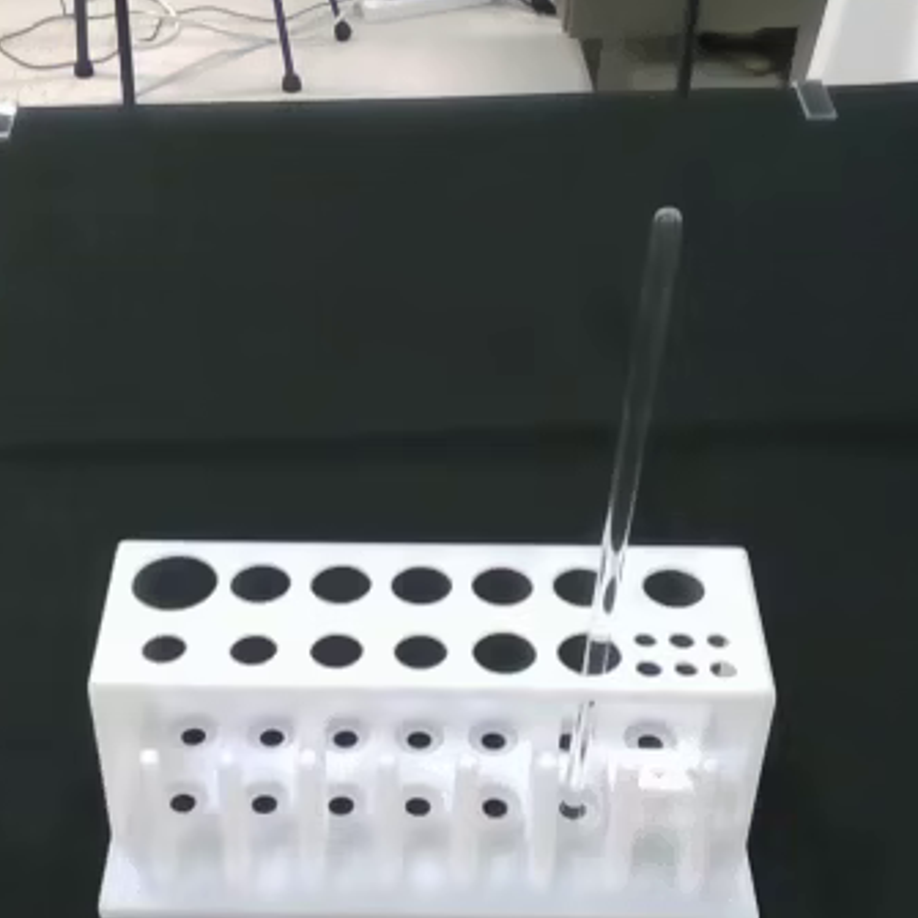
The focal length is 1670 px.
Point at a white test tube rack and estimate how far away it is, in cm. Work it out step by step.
Location: (428, 727)
Endpoints: (93, 732), (768, 739)
Span in the image = √((768 - 93)² + (739 - 732)²) = 675 px
Physical span ≈ 22.8 cm
Depth = focal length · physical span / span in the image = 1670 · 22.8 / 675 = 56.4 cm
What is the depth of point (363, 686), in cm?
55.5
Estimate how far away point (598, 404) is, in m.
0.807
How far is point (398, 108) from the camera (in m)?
1.033
